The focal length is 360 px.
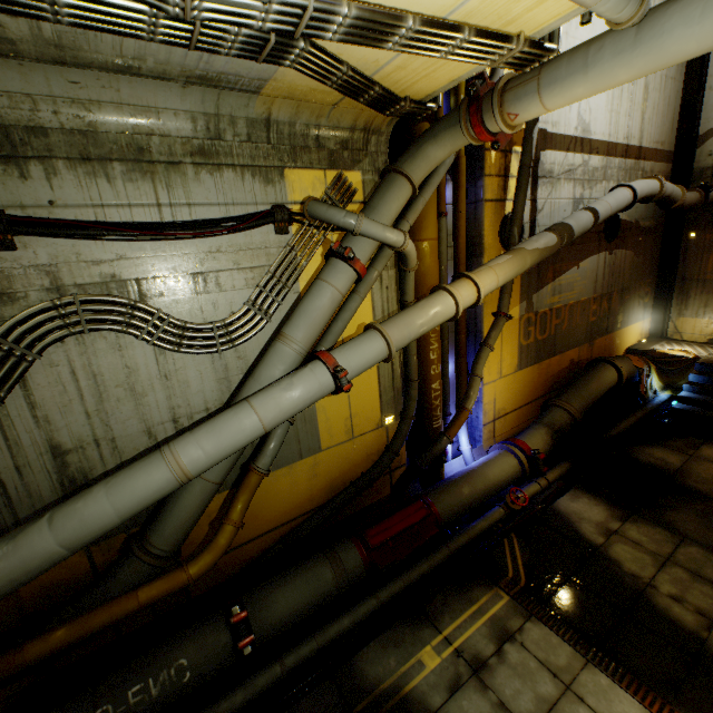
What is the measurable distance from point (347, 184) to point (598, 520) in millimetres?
7516

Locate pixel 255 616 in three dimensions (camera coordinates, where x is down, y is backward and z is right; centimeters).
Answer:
(348, -477, -135)

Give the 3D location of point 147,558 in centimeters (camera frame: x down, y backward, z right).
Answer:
(240, -423, -248)

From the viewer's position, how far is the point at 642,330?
42.4ft

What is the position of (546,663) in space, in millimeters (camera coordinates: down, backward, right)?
(3918, -4551, 2425)

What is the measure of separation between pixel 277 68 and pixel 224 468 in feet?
15.2

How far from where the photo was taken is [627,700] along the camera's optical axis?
13.5ft

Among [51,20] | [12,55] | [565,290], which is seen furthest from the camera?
[565,290]

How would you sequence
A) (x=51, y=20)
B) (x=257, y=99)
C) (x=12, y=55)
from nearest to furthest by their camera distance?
1. (x=51, y=20)
2. (x=12, y=55)
3. (x=257, y=99)

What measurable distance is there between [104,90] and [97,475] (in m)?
4.35

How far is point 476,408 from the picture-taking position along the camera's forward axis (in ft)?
28.6

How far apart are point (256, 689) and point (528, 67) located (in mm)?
7924

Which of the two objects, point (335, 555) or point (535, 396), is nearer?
point (335, 555)

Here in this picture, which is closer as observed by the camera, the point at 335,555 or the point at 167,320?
the point at 167,320

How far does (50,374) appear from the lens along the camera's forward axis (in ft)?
13.2

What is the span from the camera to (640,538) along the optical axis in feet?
20.4

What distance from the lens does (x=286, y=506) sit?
6.07m

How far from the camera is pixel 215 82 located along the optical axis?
391cm

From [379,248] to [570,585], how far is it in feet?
19.9

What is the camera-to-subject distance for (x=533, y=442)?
26.2 ft

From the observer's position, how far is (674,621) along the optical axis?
4895 millimetres

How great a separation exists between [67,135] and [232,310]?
245cm

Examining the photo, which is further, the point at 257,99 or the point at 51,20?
the point at 257,99
